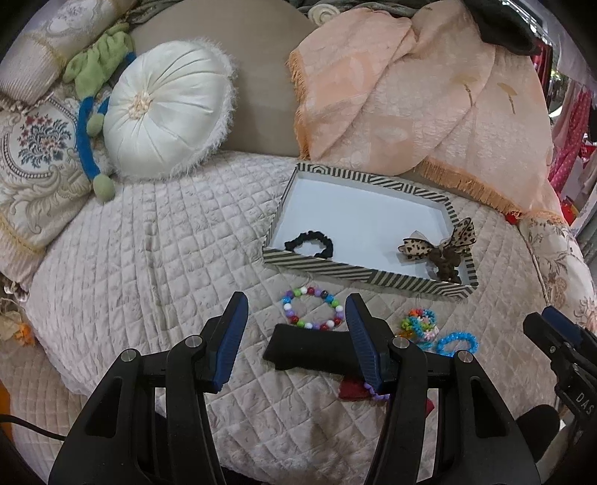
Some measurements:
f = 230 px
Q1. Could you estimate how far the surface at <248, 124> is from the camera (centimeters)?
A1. The surface at <248, 124> lies at roughly 53.7 cm from the camera.

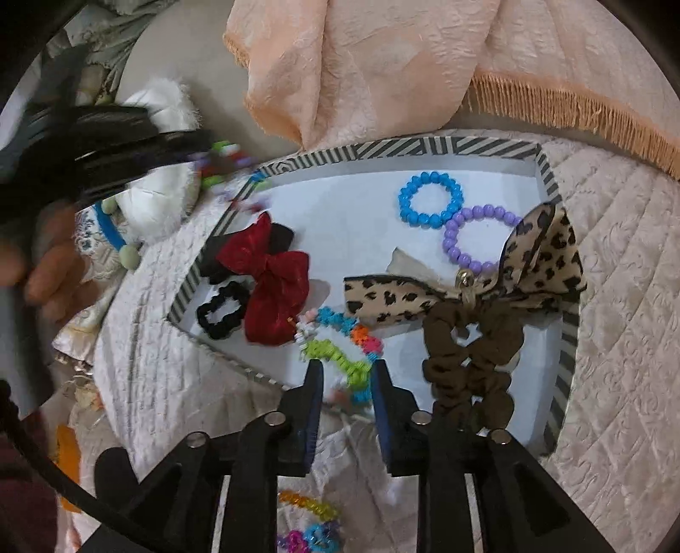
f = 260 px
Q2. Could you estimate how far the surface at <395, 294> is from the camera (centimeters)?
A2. The surface at <395, 294> lies at roughly 14.9 cm from the camera.

